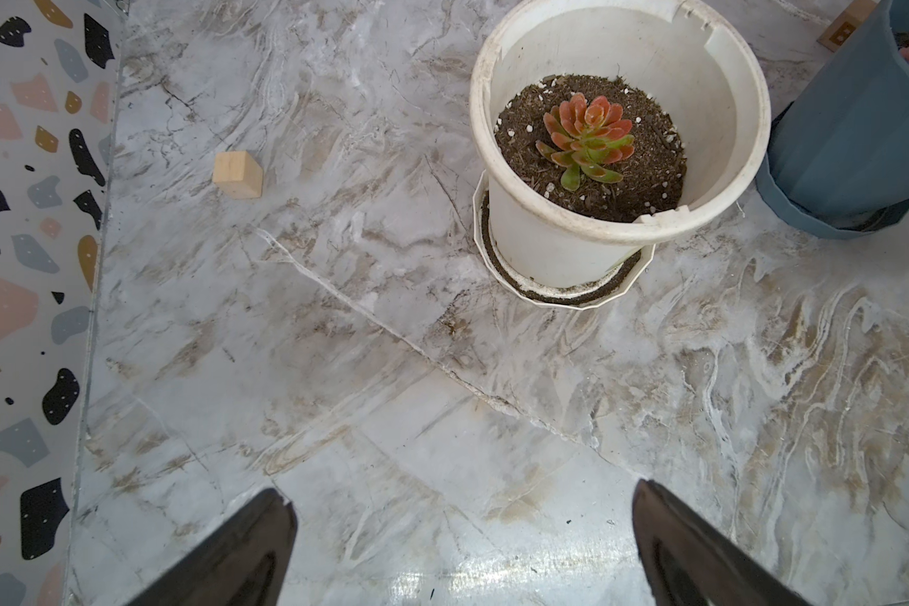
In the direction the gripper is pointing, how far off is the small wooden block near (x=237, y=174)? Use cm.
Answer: Looks like 27.8 centimeters.
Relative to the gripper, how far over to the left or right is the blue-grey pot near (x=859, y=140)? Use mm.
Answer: Around 282 millimeters right.
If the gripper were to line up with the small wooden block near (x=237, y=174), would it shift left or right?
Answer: Left, no doubt.
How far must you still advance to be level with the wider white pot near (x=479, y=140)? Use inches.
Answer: Approx. 6.0 inches.
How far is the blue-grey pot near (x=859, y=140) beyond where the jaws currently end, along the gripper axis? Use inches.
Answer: That'd be 8.3 inches.
